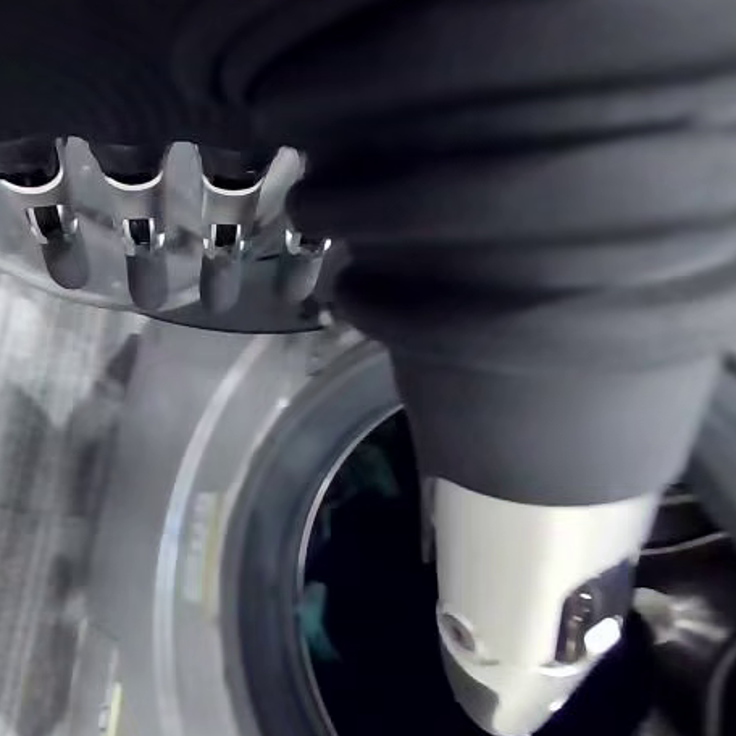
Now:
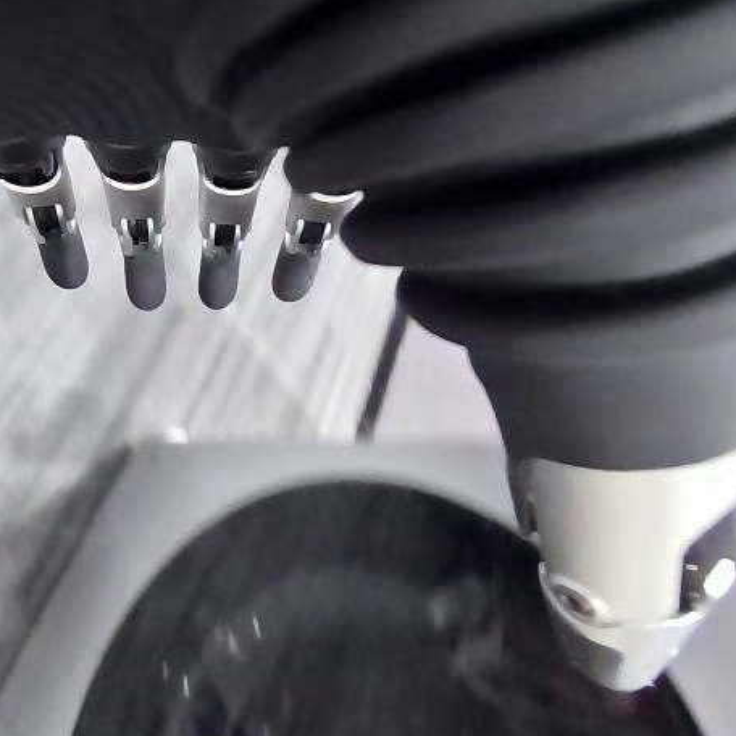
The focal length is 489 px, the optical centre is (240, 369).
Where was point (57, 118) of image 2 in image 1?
on the gripper
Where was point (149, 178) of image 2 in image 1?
on the gripper
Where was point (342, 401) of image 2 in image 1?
hidden
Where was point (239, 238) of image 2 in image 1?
on the gripper
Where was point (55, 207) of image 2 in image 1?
on the gripper
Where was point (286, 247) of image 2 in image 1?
on the gripper
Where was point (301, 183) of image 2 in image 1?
on the gripper
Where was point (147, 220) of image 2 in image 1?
on the gripper
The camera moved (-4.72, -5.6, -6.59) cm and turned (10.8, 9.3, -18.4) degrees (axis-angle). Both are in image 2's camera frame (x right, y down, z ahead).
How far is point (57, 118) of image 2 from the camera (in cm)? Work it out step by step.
In image 1: it moves with the camera, so can't triangulate
Estimated depth ≈ 7.8 cm
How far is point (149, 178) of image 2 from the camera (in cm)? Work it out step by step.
In image 1: it moves with the camera, so can't triangulate
Estimated depth ≈ 13.0 cm
